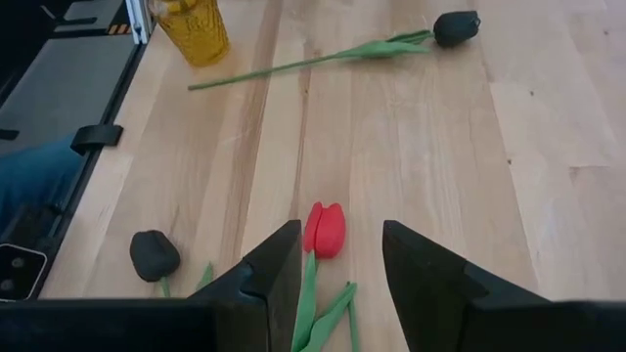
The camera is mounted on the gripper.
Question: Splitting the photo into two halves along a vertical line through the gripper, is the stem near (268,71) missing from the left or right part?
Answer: Right

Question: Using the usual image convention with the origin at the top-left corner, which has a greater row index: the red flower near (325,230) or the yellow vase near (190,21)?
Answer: The red flower

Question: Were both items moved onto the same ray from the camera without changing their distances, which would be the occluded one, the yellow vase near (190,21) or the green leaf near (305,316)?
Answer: The yellow vase

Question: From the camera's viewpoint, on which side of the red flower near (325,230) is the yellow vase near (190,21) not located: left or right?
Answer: Right

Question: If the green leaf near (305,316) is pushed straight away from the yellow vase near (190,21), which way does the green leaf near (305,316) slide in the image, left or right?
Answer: Right

